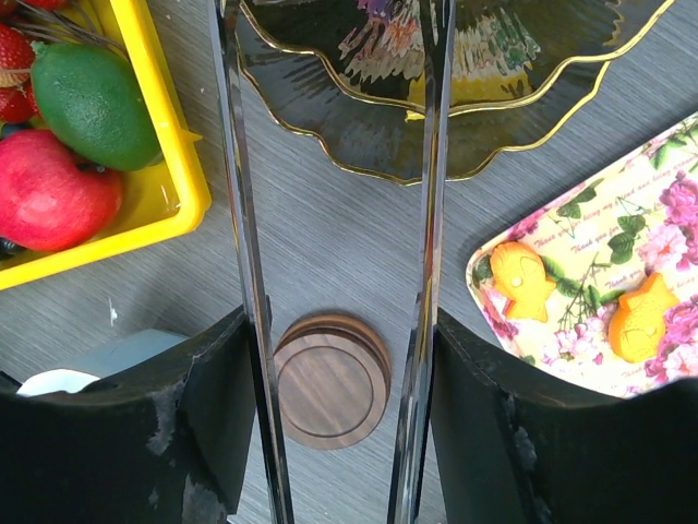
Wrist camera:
* **pixel column 443, row 362 vs pixel column 461, row 250 closest:** pixel column 443, row 362
* **depth at pixel column 127, row 335:** 340 millimetres
* **more remote of pixel column 209, row 277 and pixel column 122, row 384:** pixel column 209, row 277
* **depth at pixel column 297, row 310:** 326 millimetres
* **Distance (pixel column 127, row 335, pixel column 525, row 191):** 324 millimetres
